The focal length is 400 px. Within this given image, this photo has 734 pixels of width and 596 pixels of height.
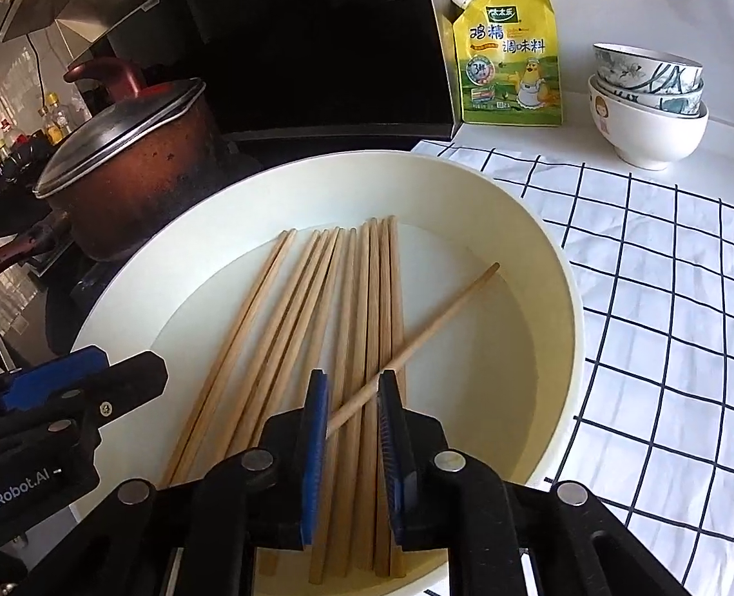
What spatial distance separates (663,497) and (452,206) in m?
0.218

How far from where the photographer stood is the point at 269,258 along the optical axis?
0.297m

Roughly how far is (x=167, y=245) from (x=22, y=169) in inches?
13.40

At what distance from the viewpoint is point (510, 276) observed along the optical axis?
0.738 ft

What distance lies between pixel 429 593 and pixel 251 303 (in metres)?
0.212

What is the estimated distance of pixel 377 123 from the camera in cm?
47.1

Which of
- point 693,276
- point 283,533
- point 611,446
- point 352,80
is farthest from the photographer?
point 352,80

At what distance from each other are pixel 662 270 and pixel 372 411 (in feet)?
0.768

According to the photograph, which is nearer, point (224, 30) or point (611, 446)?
point (611, 446)

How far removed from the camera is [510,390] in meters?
0.188

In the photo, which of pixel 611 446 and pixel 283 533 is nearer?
pixel 283 533

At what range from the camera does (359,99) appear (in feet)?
1.496

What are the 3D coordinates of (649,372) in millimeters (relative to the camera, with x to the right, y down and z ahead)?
(171, 45, 192)

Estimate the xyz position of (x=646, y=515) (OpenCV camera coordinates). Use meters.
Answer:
(0.143, 0.110, 0.141)

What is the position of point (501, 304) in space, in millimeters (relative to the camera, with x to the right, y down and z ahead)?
(79, 4, 224)

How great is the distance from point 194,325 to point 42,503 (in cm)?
21.8

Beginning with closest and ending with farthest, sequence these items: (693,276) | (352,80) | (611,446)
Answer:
1. (611,446)
2. (693,276)
3. (352,80)

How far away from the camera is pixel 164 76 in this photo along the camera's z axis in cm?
55.9

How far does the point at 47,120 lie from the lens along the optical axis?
29.82 inches

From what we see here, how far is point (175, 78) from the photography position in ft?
1.819

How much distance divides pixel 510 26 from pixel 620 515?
0.474 metres

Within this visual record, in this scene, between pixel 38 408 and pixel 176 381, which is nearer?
pixel 38 408

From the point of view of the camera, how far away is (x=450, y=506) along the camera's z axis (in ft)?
0.228
